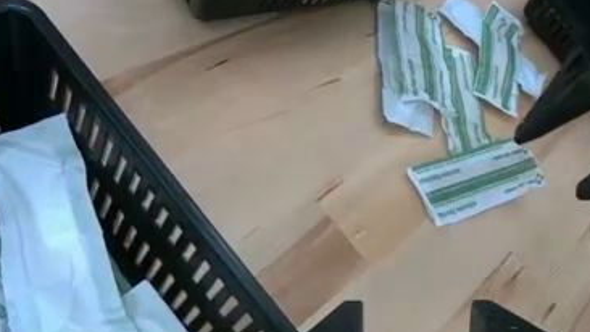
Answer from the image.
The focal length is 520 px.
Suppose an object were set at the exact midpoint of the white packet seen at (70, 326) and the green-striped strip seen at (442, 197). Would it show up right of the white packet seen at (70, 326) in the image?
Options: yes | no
yes

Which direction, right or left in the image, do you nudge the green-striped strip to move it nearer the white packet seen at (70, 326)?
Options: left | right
left

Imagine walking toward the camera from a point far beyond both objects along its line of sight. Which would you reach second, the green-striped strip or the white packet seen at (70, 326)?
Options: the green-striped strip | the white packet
the white packet

